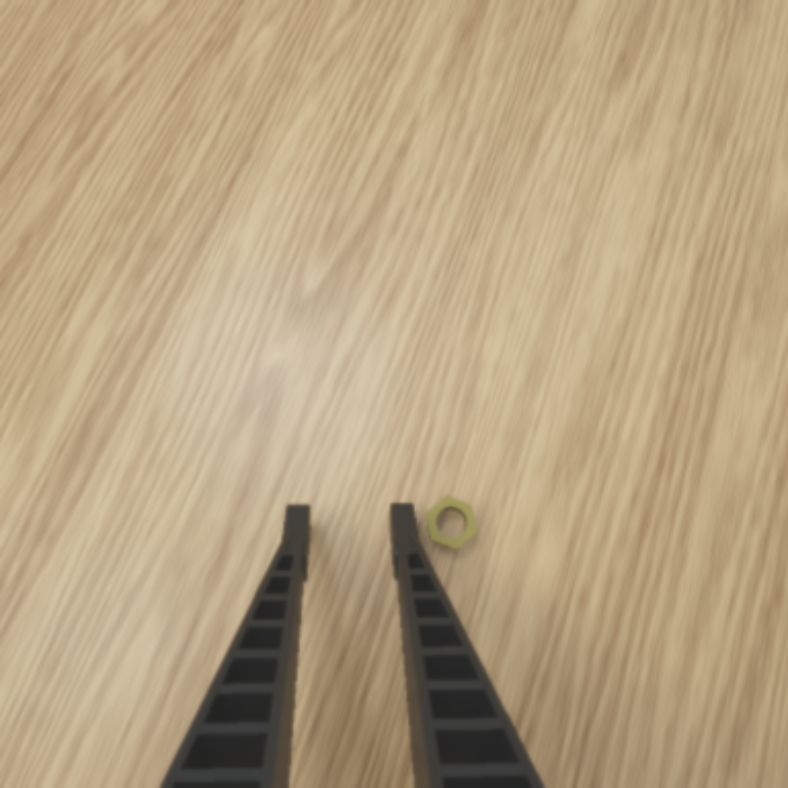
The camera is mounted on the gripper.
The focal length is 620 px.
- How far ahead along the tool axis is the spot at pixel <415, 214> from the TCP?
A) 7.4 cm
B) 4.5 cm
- A
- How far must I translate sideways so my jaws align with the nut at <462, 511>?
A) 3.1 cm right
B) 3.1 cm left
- A
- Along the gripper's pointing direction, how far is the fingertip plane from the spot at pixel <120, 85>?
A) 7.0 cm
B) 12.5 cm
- B
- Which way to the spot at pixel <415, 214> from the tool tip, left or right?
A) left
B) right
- B
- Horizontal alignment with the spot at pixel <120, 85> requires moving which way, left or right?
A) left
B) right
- A
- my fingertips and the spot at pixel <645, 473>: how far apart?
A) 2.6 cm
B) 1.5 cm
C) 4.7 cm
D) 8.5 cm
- D
